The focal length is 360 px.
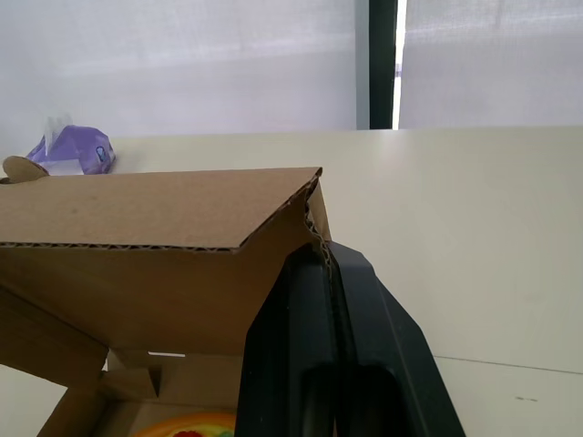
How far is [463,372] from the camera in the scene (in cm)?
23.8

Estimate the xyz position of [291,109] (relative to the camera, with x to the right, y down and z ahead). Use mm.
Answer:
(-1, -236, 763)

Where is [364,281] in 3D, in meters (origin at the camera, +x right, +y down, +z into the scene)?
(0.015, 0.012, 0.072)

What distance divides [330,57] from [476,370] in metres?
0.605

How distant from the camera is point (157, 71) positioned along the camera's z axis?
770 mm

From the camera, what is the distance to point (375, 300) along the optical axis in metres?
0.068

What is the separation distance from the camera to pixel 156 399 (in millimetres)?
251

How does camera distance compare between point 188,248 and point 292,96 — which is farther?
point 292,96

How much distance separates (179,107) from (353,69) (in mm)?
399

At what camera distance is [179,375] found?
24.8 cm

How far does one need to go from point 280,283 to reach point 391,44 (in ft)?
2.224

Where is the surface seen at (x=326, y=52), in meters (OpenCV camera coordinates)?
(0.066, -0.318, 0.674)

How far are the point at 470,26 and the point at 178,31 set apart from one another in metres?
0.545

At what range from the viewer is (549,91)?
25.11 inches

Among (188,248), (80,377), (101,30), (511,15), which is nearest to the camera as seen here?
(188,248)

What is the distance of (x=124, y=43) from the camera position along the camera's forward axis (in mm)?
745

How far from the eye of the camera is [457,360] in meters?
0.245

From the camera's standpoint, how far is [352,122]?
0.755 meters

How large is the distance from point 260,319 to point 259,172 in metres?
0.045

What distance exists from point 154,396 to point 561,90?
780 mm

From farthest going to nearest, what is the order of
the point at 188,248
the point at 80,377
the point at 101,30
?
1. the point at 101,30
2. the point at 80,377
3. the point at 188,248

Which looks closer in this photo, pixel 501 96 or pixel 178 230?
pixel 178 230
